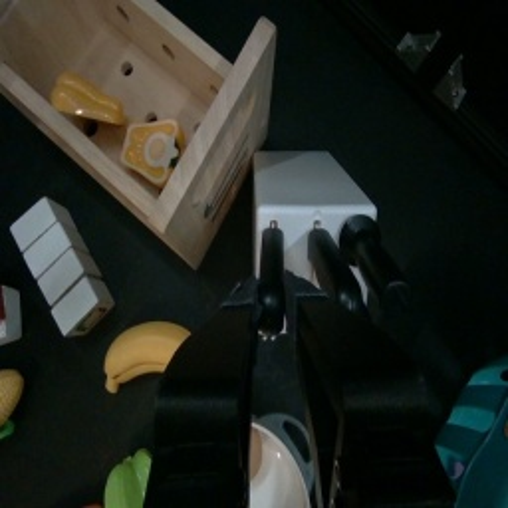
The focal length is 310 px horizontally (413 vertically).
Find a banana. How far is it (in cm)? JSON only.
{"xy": [149, 346], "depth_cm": 26.1}
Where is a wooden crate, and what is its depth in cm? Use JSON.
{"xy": [137, 54], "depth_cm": 30.5}
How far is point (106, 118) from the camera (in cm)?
27.7
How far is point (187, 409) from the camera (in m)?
0.070
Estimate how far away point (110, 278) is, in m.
0.294
